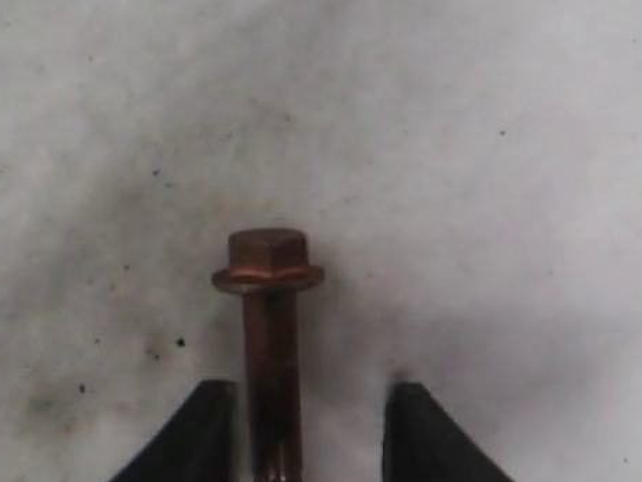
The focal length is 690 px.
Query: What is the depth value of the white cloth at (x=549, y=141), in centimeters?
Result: About 14.4cm
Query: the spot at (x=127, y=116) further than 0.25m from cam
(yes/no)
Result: No
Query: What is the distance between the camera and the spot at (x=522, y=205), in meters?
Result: About 0.143m
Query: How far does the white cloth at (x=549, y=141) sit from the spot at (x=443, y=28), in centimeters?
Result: About 3.2cm
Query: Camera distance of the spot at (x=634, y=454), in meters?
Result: About 0.155m
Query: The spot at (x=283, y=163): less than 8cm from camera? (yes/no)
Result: No
